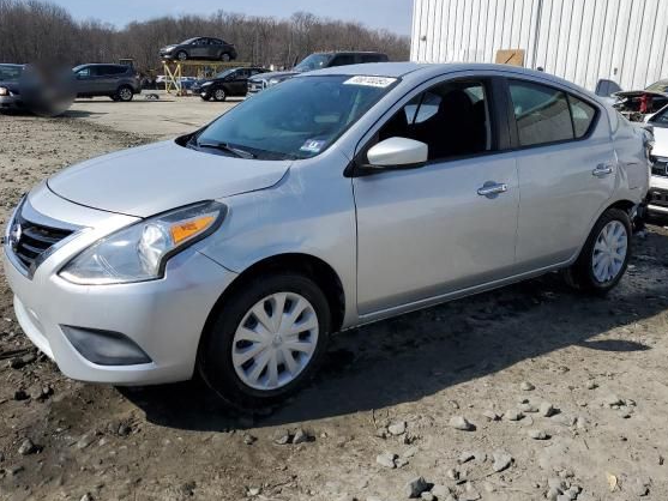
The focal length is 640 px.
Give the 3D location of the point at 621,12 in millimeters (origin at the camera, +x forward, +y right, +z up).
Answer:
(16734, 7548, 6248)

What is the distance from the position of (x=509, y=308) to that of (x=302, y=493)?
2.49 metres

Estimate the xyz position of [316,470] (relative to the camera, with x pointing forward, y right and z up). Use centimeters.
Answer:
(269, -8, -92)

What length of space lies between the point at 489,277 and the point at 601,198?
3.80 feet

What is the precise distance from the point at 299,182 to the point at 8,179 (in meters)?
7.56

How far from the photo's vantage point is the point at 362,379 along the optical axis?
3.46 m

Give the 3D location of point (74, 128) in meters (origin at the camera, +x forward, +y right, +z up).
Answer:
(16.58, -6.83, 3.21)

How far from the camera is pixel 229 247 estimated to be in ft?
9.11

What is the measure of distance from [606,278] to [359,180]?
2520 mm

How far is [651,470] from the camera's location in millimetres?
2765

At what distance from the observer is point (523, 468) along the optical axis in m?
2.75

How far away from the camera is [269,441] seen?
2872 mm

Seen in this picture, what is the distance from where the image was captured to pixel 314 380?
3.43 meters

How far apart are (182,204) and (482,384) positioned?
73.0 inches

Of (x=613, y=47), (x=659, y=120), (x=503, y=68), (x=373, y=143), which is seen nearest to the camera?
(x=373, y=143)

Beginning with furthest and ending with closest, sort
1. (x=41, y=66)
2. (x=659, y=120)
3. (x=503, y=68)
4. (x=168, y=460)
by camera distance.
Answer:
(x=41, y=66)
(x=659, y=120)
(x=503, y=68)
(x=168, y=460)

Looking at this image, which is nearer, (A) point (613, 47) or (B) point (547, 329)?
(B) point (547, 329)

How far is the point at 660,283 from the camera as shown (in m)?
5.21

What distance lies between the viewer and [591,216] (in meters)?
4.45

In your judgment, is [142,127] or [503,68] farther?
[142,127]

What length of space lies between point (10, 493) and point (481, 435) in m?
2.02

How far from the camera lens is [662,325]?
435cm
